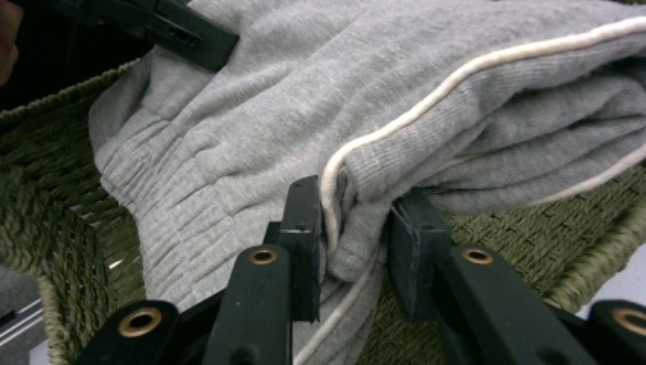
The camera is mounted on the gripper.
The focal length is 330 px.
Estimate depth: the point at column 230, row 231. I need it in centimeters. Around 12.0 cm
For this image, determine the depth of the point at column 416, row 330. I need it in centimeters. Around 18.4 cm
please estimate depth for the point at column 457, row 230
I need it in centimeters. Around 22.2 cm
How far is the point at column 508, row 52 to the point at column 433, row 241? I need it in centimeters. Around 4.8 cm
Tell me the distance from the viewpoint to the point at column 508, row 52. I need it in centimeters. Around 7.8 cm
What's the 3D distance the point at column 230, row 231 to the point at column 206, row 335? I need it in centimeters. Around 5.8 cm
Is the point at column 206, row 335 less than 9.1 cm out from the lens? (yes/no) Yes
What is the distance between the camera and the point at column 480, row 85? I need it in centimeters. Around 8.1 cm
